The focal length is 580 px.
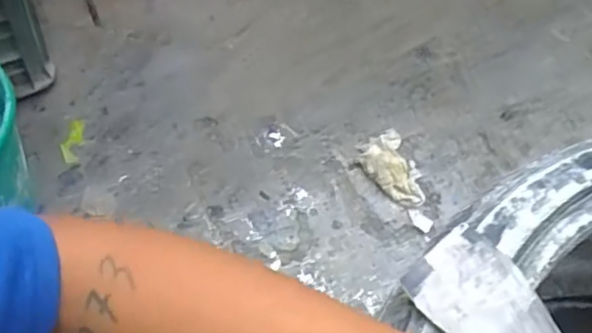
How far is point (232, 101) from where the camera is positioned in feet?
3.332

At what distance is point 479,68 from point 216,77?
514 mm

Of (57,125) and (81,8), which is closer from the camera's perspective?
(57,125)

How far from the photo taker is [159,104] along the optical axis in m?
1.008

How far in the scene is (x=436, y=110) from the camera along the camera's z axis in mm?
1075

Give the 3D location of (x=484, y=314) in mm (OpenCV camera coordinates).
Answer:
(114, 89, 358)

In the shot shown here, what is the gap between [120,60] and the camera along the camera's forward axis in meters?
1.042

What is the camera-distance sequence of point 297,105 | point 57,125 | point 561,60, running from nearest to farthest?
point 57,125, point 297,105, point 561,60

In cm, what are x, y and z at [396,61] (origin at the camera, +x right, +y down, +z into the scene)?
(19.3, -20.3, 112.6)

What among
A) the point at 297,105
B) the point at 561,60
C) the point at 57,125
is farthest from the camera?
the point at 561,60

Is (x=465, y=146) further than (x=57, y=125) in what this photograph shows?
Yes

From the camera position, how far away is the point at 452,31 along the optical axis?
1150mm

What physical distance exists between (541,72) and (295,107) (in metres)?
0.504

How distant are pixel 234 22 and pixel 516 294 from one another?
0.852m

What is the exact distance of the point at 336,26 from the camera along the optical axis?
1132 mm

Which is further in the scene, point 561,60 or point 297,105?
point 561,60

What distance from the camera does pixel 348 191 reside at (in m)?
0.954

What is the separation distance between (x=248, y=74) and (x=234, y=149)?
162 millimetres

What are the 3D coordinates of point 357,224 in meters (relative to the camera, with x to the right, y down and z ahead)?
(0.098, 0.092, 0.927)

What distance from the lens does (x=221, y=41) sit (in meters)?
1.093

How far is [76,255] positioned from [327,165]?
0.723 meters

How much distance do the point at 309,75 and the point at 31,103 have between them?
50.6cm

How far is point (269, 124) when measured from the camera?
1.007 meters
